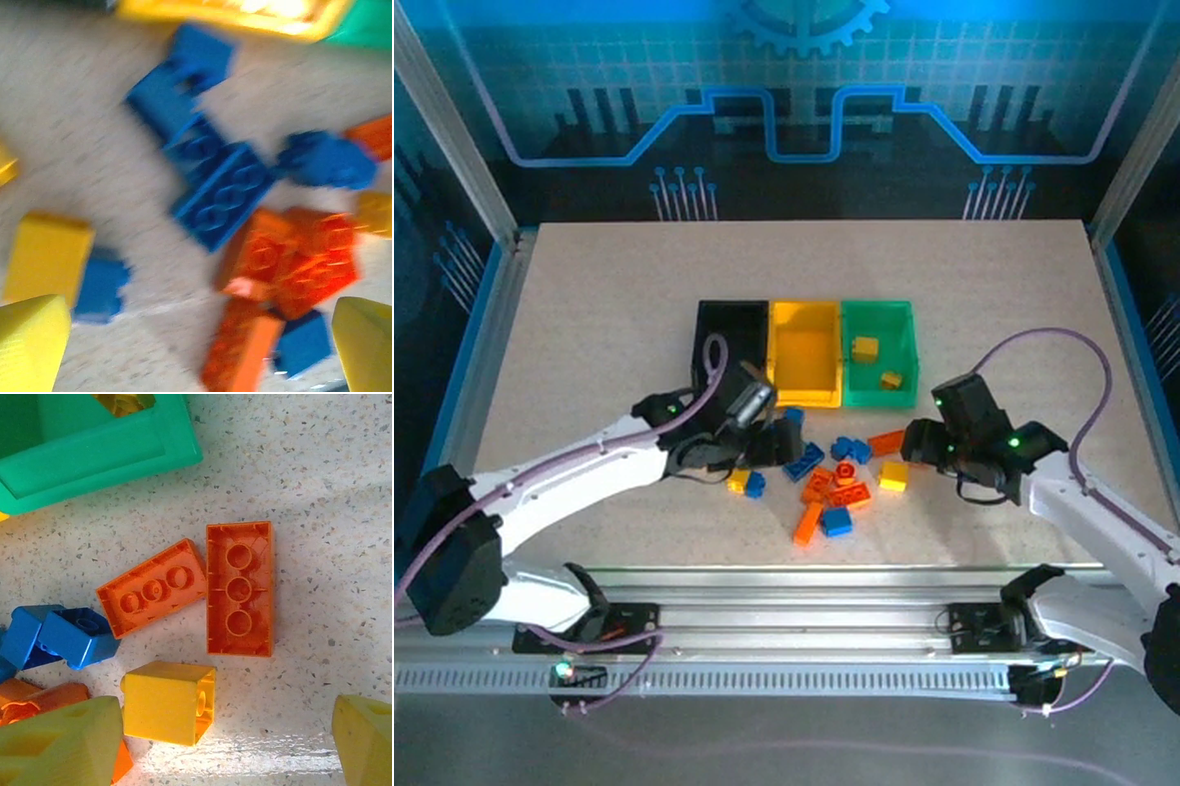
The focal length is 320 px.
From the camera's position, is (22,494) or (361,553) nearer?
(361,553)

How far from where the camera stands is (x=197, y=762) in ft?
0.599

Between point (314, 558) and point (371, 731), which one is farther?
point (314, 558)

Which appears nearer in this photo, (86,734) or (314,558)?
(86,734)

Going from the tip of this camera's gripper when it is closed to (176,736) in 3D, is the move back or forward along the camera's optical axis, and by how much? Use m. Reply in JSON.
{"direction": "forward", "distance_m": 0.060}

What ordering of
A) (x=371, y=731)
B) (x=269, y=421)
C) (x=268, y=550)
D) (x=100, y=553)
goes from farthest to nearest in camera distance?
1. (x=100, y=553)
2. (x=269, y=421)
3. (x=268, y=550)
4. (x=371, y=731)

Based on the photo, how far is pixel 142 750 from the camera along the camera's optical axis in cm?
19.5

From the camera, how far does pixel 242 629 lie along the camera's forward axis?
155mm

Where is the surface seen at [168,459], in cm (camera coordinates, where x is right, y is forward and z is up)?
(-1.3, 15.4, 6.2)

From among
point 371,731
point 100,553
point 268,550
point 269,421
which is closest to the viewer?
point 371,731

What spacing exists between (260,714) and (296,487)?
0.403ft

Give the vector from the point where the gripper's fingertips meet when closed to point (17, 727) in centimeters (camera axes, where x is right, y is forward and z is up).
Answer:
(-4.9, -1.8, 0.5)

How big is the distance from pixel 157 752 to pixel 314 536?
154mm

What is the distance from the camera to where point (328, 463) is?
6.25 inches

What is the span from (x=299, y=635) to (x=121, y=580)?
0.340ft

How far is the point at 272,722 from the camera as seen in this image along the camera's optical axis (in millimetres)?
168

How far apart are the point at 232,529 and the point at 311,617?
0.200ft

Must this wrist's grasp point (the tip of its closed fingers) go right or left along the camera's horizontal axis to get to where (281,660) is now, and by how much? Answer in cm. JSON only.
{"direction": "right", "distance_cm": 3.6}

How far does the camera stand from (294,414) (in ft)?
0.540

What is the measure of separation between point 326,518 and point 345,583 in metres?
0.035

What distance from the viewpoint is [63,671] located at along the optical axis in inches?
8.46

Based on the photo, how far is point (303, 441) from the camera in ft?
0.535

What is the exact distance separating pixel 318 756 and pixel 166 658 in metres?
0.098

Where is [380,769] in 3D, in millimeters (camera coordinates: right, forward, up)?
(39, 64, -38)

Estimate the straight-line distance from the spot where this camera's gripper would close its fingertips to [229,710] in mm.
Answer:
90

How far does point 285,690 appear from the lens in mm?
166

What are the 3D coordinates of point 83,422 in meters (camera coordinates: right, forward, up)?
(-0.070, 0.205, 0.105)
